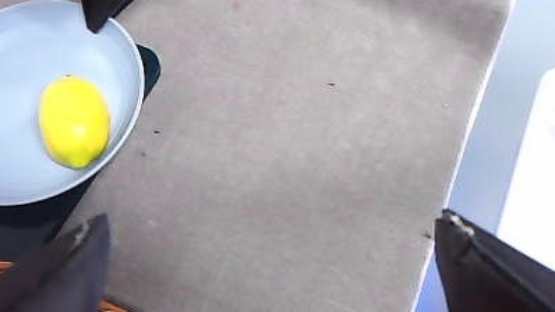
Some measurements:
the lemon at column 75, row 120 forward offset from the fingertips along the tool axis (centimetres) = 35.7
required lateral move for the lemon at column 75, row 120 = left
